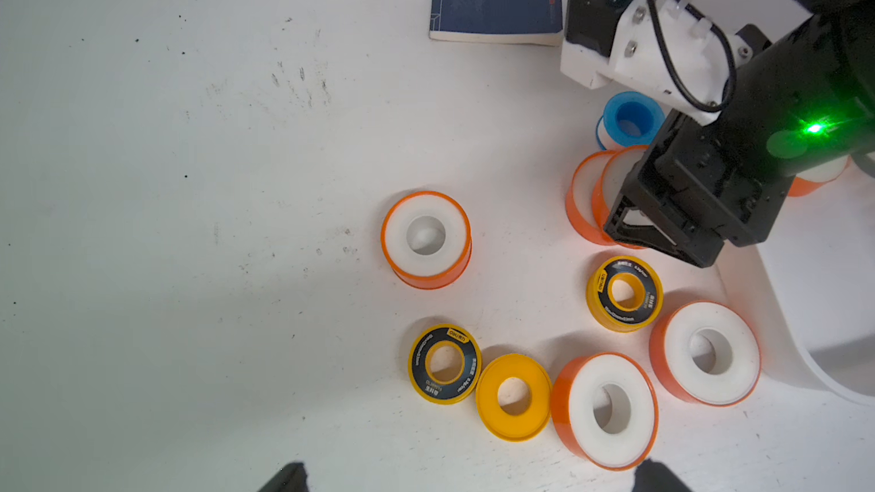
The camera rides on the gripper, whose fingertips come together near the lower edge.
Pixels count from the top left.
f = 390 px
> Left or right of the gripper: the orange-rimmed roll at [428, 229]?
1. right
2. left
2
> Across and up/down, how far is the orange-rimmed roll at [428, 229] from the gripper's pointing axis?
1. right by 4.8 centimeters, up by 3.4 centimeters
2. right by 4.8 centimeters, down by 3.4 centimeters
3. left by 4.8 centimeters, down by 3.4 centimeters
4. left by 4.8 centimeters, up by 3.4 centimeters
3
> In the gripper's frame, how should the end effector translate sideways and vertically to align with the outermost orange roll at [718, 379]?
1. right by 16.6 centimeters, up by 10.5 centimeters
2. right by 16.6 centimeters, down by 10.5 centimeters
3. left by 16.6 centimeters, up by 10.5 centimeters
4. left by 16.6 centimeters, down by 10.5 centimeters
2
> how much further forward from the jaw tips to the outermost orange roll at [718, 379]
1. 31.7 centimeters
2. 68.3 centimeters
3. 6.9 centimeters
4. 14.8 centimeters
4
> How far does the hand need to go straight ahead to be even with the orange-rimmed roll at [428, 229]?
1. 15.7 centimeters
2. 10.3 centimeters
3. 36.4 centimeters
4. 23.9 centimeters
4
